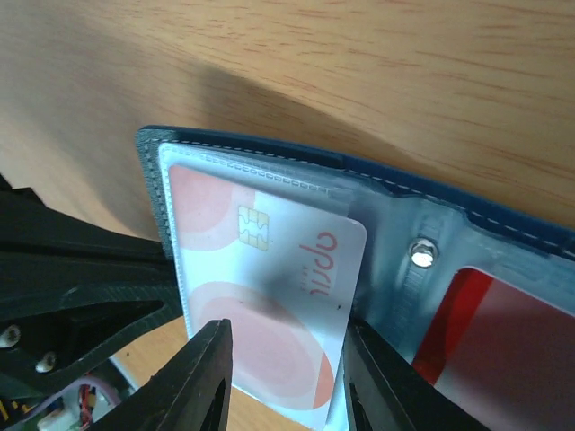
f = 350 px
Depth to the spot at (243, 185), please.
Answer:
Roughly 0.082 m
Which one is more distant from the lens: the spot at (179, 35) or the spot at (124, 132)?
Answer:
The spot at (124, 132)
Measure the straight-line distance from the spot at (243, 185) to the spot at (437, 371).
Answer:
Roughly 0.059 m
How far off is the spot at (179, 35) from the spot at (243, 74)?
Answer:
Roughly 0.029 m
